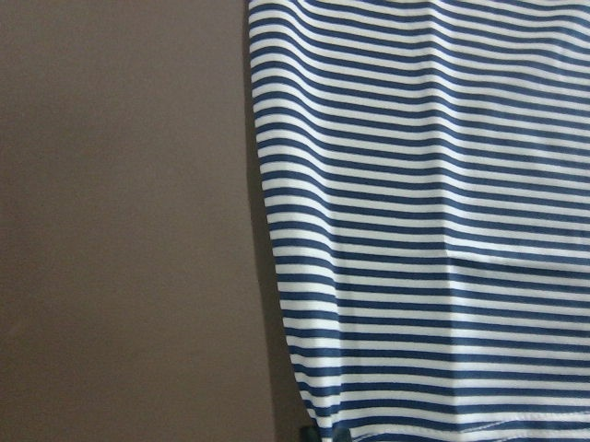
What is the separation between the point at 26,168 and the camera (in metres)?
0.167

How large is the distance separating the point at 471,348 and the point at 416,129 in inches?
3.98

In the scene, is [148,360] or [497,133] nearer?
[148,360]

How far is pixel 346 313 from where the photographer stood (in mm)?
179

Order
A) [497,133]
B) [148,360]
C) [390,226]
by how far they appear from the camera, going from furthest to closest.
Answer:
1. [497,133]
2. [390,226]
3. [148,360]

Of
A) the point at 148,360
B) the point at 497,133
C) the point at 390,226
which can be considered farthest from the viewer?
the point at 497,133

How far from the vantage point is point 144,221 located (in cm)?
17.1

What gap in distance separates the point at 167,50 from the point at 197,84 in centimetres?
1.9

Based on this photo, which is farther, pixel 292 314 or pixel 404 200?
pixel 404 200

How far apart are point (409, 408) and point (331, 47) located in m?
0.164

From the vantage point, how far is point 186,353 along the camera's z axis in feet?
0.546

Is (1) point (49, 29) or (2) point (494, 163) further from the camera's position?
(2) point (494, 163)

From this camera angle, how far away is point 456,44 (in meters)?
0.215

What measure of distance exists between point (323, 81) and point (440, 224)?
0.084 metres

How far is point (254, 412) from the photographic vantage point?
167mm

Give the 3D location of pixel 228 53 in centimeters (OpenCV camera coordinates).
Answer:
(-2.9, -7.3, 18.4)

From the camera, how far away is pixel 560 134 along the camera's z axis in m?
0.216

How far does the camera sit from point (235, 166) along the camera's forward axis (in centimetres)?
17.8

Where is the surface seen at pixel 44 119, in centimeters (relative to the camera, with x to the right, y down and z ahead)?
(-10.0, -4.2, 17.0)

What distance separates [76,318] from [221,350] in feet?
0.185

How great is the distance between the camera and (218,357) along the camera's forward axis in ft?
0.550

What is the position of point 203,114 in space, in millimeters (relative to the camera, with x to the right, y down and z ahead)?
(-38, -46, 179)

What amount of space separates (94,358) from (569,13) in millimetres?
282
